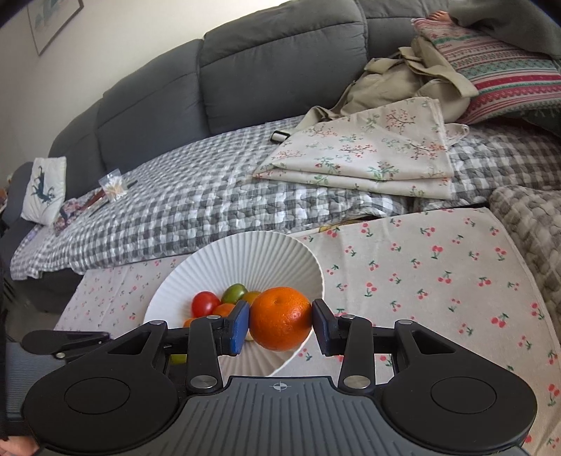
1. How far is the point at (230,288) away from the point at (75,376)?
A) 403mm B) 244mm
B)
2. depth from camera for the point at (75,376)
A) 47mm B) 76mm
A)
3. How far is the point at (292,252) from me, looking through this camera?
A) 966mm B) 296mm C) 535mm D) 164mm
B)
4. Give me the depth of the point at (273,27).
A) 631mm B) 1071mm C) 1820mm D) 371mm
A)
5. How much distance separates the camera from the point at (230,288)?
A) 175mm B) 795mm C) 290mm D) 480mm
C)
